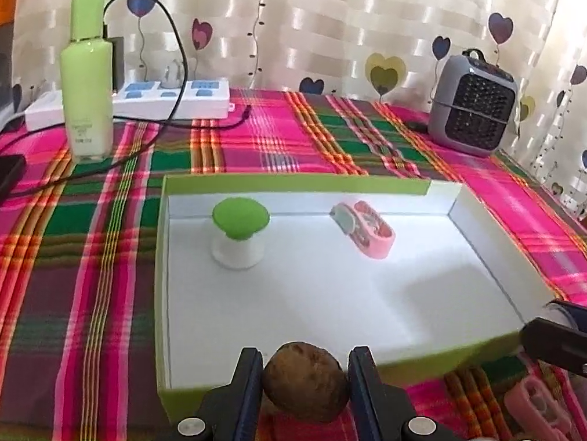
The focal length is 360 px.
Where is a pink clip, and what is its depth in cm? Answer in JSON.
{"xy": [357, 219], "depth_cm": 24.6}
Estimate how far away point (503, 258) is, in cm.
24.0
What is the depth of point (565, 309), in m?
0.149
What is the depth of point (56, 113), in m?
0.307
